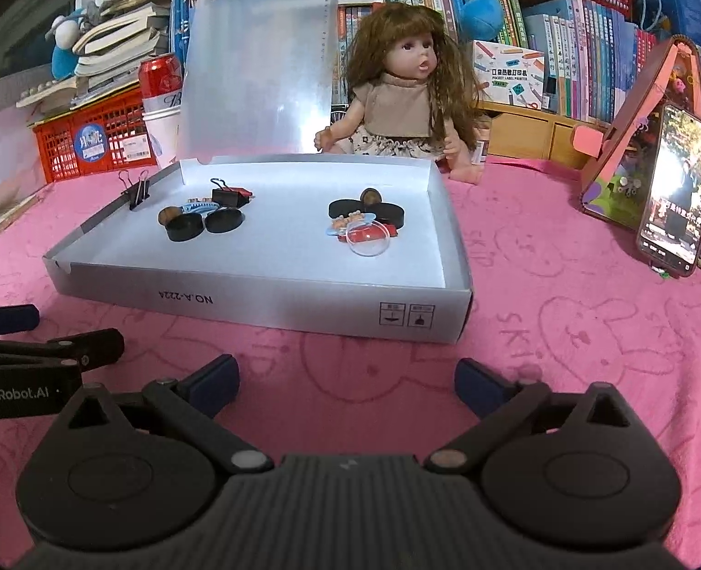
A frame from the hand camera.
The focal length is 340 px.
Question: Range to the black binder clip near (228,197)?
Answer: ~29.8cm

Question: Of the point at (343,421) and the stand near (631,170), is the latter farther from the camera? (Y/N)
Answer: Y

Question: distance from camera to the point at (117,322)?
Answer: ~17.9cm

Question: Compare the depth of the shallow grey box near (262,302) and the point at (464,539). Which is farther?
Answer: the shallow grey box near (262,302)

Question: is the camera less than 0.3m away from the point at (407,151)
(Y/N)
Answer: N

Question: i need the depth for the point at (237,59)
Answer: ~39.1cm

